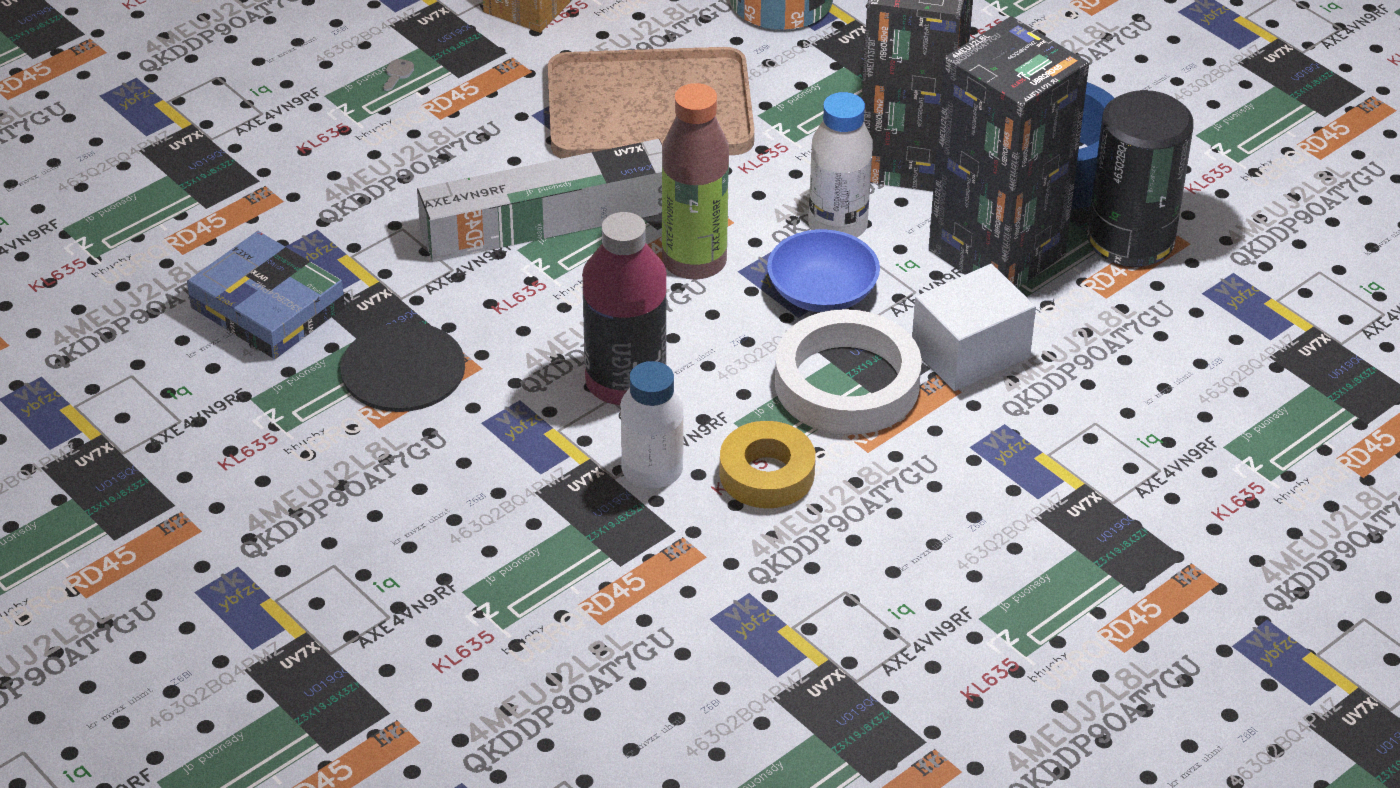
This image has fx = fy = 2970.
point (688,694) depth (from camera) ... 1.92 meters
sensor-to-bottle at pixel (622,307) distance ... 2.05 meters
camera range to the box at pixel (540,200) ... 2.21 meters
